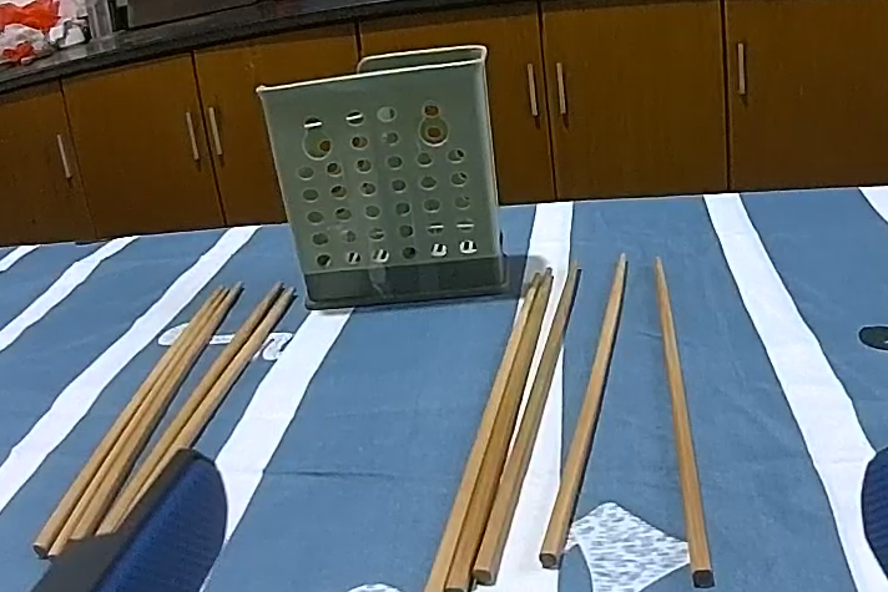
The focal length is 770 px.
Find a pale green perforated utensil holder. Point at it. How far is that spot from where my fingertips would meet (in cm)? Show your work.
Where the fingertips would meet: pixel (555, 454), depth ≈ 12.9 cm
Pale green perforated utensil holder: pixel (389, 176), depth ≈ 43.9 cm
Ahead = object depth - fingertip depth = 43.9 - 12.9 = 31.0 cm
Right of the fingertips ≈ -9.4 cm
Down from the fingertips ≈ -7.6 cm
Straight-line distance = √(ahead² + right² + down²) = √(31.0² + (-9.4)² + (-7.6)²) = 33.3 cm
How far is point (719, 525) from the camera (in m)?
0.266
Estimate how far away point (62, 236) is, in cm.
166.0
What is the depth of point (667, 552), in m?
0.256
